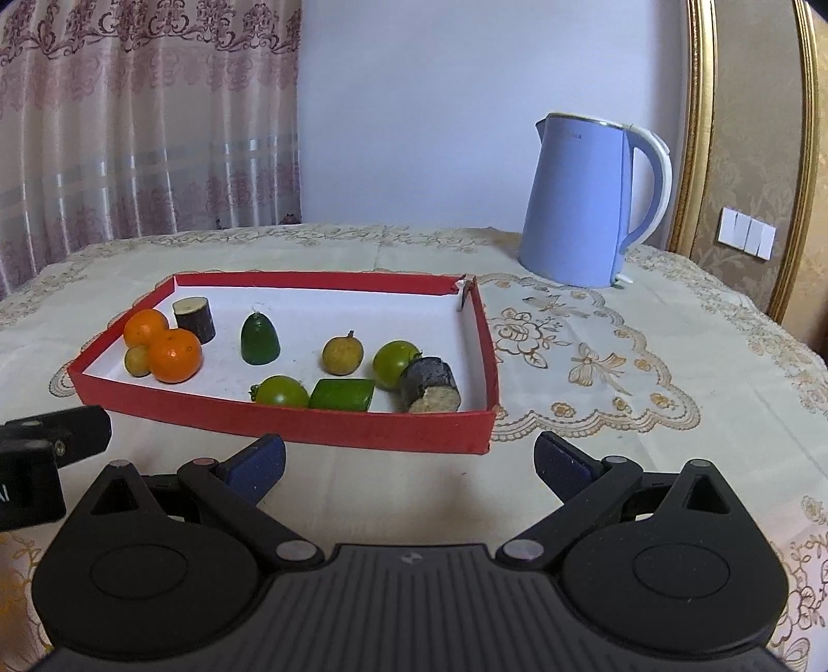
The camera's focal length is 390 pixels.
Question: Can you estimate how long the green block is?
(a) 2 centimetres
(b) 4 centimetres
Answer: (b) 4 centimetres

